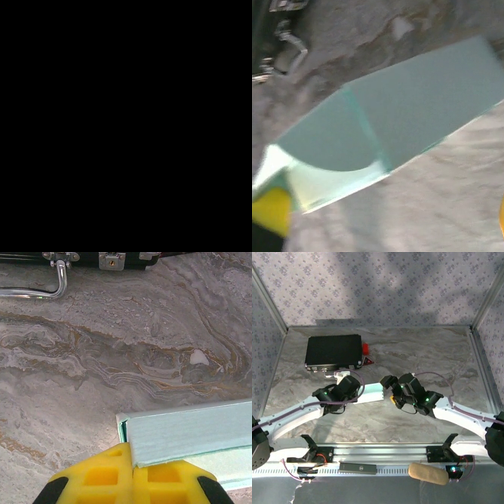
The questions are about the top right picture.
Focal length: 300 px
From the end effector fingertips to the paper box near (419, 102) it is 63 millimetres.
